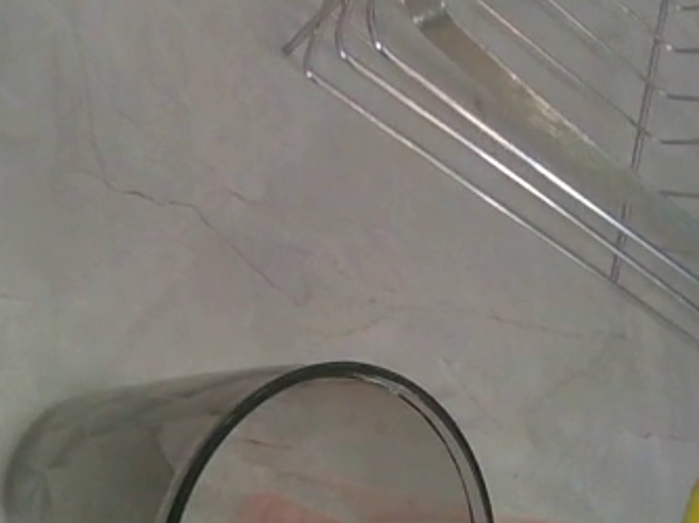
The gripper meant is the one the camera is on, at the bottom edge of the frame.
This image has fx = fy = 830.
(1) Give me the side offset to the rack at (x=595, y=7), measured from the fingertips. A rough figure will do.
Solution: 192 millimeters right.
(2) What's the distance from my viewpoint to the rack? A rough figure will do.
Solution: Approx. 467 millimeters.
